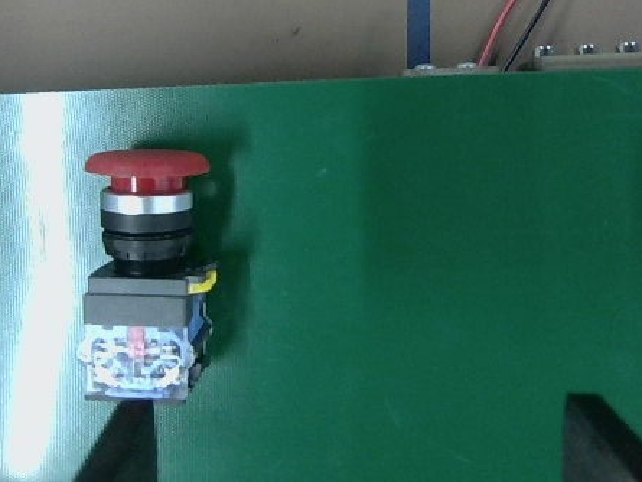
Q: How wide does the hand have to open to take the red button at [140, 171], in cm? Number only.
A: 1.5
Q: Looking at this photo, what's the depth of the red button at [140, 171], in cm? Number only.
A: 21.5
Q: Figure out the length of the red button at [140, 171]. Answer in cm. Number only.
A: 3.9
